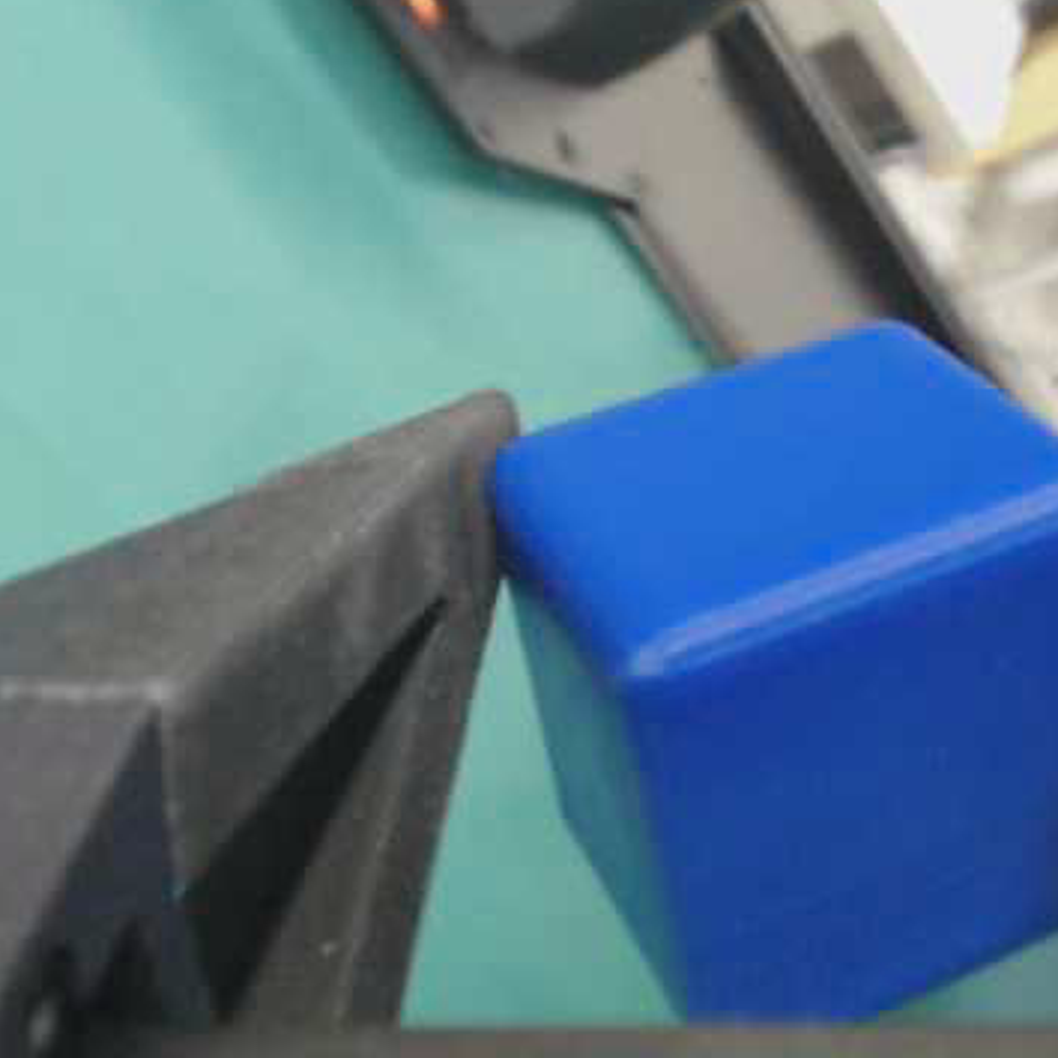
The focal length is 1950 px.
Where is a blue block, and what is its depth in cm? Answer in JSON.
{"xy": [820, 581], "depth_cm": 11.6}
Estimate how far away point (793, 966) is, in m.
0.124
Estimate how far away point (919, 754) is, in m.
0.122
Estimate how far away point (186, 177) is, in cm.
51.2
